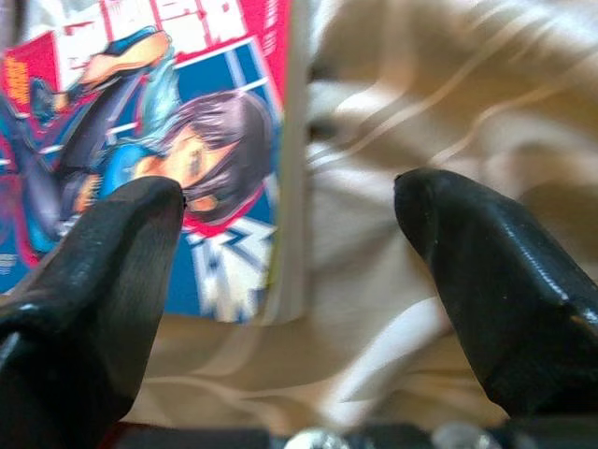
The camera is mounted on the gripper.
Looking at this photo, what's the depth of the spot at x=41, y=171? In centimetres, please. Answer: 19
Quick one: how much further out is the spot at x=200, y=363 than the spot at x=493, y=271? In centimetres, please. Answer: 7
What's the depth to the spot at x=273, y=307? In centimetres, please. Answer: 11
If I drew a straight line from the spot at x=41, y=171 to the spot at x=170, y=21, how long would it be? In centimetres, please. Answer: 10
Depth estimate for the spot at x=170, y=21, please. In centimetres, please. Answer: 15
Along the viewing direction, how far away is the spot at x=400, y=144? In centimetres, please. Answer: 10
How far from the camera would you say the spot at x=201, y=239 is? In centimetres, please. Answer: 12
